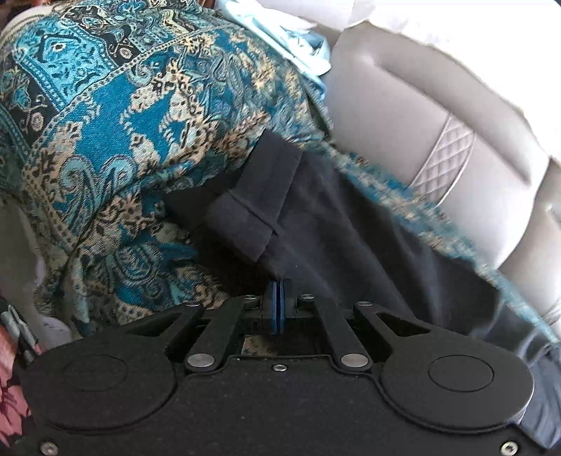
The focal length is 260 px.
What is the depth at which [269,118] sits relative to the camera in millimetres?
380

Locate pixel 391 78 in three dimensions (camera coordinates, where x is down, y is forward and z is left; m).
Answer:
(-0.345, 0.533, -0.275)

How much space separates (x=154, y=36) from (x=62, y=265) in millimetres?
247

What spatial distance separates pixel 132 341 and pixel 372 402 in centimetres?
6.5

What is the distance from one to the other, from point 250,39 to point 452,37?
54.0 centimetres

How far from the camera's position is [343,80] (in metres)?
0.56

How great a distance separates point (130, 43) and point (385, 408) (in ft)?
1.01

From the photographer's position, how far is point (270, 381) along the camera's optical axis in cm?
5.2

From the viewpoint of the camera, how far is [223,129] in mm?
298

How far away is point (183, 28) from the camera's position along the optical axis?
0.829 feet

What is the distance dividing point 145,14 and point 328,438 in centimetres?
36.5

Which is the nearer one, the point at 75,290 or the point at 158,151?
the point at 75,290

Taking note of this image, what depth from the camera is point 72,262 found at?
0.486 ft

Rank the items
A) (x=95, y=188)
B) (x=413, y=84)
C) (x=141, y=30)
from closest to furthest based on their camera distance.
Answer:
(x=95, y=188), (x=141, y=30), (x=413, y=84)

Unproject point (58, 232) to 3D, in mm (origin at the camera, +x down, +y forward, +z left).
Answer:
(10, 142, 165)

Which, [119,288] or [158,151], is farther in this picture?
[158,151]

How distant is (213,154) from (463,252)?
1.651 feet

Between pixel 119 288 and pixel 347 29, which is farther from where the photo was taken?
pixel 347 29

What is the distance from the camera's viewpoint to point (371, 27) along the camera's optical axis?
521 mm

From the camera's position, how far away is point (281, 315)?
10.2 cm

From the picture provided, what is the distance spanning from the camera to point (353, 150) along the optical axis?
57.4 cm

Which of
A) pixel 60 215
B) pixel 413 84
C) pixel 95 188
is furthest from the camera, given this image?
pixel 413 84

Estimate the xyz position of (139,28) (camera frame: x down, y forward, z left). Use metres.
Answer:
(-0.200, 0.189, 0.148)
